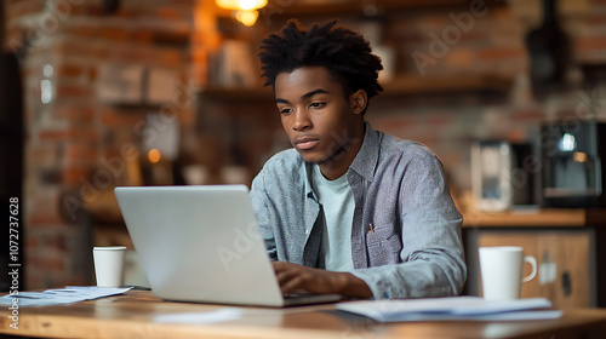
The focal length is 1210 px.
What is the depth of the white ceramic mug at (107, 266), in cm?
275.2
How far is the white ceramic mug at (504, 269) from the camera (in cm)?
240.3
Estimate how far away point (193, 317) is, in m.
2.187
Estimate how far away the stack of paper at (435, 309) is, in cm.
213.5
